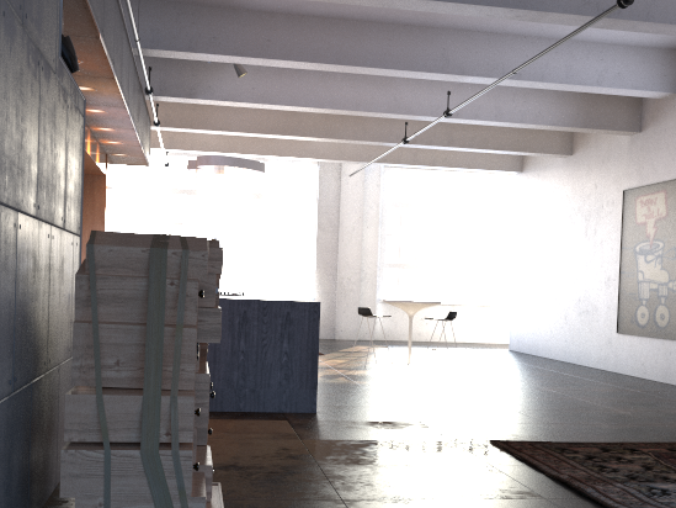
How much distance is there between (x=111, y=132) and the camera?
12.5 meters

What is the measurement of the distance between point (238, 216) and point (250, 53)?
451 inches

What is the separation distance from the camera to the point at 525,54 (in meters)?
12.2

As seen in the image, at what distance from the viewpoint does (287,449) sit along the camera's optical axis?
7.24 metres

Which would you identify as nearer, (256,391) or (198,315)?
(198,315)

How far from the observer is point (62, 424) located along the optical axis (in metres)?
5.94

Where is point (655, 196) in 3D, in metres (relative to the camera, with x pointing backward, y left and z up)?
(-14.72, -4.35, 0.79)

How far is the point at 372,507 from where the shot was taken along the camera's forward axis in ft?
17.6

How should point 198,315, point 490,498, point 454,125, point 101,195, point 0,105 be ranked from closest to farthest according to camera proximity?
point 0,105 → point 198,315 → point 490,498 → point 101,195 → point 454,125

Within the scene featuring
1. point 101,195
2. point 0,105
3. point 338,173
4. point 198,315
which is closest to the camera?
point 0,105

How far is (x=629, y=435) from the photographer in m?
8.45

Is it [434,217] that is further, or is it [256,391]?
[434,217]

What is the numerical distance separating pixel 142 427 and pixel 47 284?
1.40m

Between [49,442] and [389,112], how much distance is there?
10.1 meters

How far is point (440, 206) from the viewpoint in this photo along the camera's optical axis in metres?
23.9

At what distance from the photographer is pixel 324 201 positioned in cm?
2333

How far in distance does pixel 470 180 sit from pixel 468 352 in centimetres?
531

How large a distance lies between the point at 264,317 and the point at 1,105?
561cm

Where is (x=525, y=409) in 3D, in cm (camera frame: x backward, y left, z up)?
(-1017, -177, -147)

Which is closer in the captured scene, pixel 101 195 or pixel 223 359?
pixel 223 359

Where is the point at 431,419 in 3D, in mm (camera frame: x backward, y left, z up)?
(-9156, -793, -1404)

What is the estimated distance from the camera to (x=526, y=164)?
2082 cm

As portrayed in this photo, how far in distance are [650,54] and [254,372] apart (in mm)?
6165
